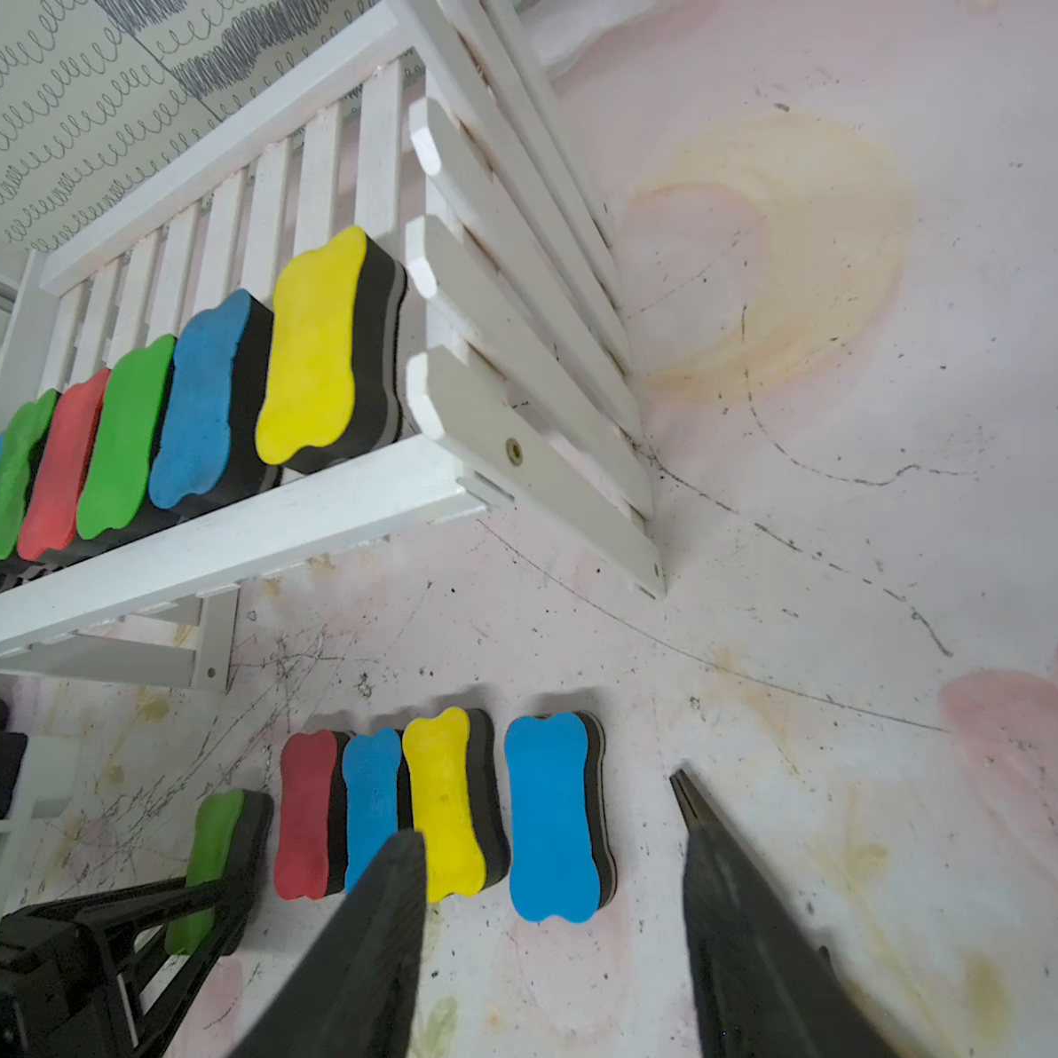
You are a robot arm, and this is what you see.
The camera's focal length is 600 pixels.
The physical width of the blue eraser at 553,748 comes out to 4 cm.
